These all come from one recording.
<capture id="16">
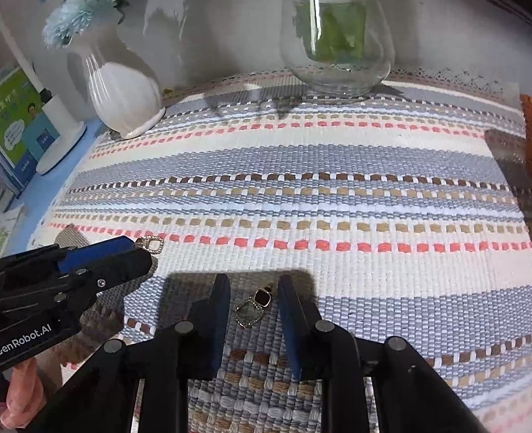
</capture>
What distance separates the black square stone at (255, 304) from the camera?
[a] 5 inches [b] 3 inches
a
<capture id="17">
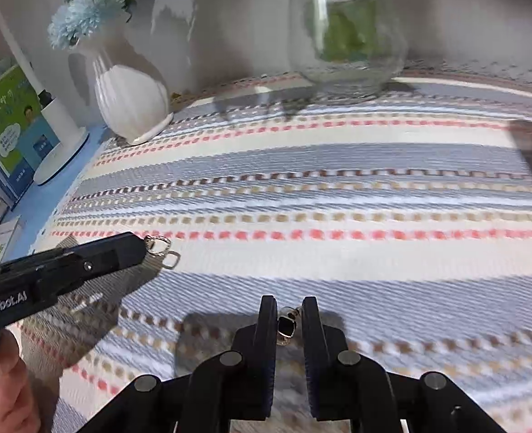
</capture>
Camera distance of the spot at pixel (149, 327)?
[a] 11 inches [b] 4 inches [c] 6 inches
c
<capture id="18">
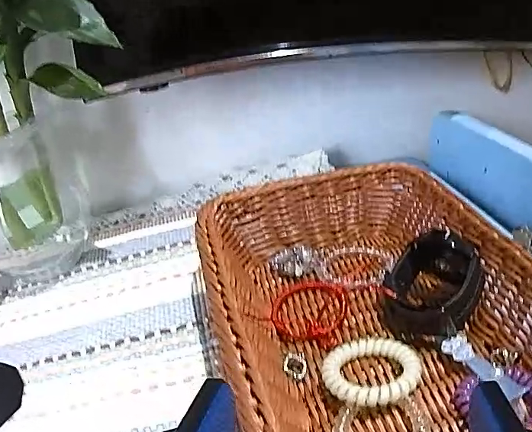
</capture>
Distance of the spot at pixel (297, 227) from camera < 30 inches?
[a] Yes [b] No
a
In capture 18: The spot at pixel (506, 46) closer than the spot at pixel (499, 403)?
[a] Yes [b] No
b
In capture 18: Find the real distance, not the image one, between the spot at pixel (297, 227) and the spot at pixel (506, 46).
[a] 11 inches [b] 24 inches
a
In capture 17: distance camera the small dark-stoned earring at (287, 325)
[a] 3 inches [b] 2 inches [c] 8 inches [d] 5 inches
d
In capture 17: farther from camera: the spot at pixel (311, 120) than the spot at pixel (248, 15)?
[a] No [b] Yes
a
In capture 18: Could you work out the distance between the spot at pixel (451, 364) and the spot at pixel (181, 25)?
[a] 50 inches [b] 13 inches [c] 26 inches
b
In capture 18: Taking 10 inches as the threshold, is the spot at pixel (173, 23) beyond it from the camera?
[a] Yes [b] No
a
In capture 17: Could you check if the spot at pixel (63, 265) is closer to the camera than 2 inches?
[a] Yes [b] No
b
